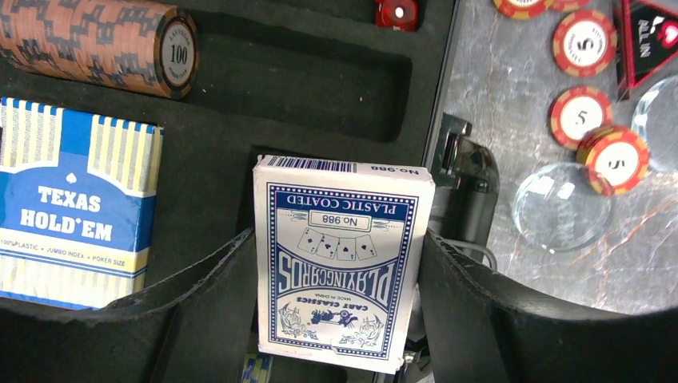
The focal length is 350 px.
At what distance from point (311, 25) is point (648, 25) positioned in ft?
0.68

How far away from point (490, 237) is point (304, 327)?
138 millimetres

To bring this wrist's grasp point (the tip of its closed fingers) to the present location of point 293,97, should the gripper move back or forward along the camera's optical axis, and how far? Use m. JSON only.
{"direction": "forward", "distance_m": 0.030}

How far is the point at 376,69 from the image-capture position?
6.89 inches

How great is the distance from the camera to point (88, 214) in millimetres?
152

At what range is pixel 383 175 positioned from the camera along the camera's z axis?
0.12 m

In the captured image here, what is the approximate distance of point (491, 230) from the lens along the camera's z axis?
223 millimetres

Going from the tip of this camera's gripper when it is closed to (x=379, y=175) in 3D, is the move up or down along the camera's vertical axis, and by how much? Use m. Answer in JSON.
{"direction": "up", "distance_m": 0.025}

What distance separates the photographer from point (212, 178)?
6.33 inches

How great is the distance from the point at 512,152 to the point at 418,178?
0.411 feet

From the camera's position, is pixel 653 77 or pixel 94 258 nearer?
pixel 94 258

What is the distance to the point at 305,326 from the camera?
0.15 m

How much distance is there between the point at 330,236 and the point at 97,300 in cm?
11.6

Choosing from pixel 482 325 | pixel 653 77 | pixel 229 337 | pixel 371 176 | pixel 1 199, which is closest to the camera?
pixel 482 325

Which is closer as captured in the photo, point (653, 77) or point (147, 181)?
point (147, 181)

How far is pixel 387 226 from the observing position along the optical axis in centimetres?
12.8

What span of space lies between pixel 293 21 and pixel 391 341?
0.15m

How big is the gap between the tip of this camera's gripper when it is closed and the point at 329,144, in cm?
4.3

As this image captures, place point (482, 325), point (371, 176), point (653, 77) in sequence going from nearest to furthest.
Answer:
1. point (482, 325)
2. point (371, 176)
3. point (653, 77)

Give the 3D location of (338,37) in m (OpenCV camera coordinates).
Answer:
(-0.003, -0.070, 0.156)

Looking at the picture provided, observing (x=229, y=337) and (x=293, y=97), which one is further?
(x=293, y=97)

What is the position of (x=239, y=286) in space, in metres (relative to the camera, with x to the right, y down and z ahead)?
(-0.032, 0.028, 0.105)

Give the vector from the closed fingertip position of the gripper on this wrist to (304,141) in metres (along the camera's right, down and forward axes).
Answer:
(-0.017, -0.042, 0.011)

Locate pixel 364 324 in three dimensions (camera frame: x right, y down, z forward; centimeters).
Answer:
(0.8, 5.6, 14.6)

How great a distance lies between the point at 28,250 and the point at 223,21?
0.14 metres

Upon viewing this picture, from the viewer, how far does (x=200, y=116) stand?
0.16 meters

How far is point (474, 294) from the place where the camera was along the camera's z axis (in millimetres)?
78
